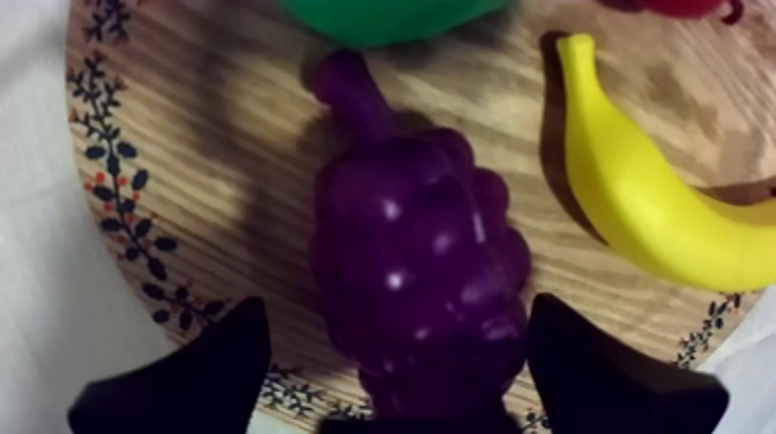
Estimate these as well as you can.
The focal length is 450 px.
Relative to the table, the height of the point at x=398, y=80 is 0.0 inches.
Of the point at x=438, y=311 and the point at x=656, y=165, the point at x=438, y=311 is higher.
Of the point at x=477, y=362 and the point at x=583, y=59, the point at x=583, y=59 is lower.
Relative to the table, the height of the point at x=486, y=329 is 2.6 inches.
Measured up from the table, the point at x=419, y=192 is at 2.2 inches.
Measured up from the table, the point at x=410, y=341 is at 2.6 inches.
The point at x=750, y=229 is 1.5 inches above the table.
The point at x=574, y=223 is 0.0 inches above the table.
